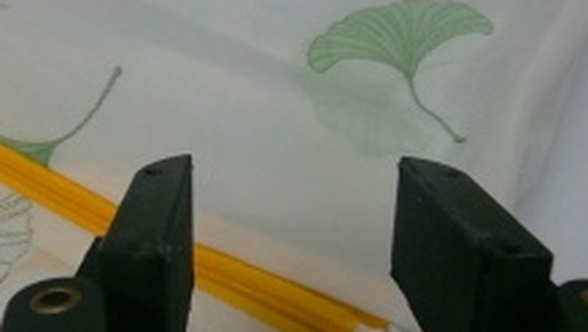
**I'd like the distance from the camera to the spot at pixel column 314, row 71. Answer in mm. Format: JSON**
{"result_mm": 183}

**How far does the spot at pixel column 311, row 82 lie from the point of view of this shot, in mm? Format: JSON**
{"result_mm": 181}

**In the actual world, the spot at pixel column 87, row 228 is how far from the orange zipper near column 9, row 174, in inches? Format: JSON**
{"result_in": 1.2}

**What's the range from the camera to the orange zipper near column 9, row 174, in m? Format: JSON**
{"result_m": 0.158}

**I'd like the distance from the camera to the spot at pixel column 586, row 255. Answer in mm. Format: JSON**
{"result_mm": 161}

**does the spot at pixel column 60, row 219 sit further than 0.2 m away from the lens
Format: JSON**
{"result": false}

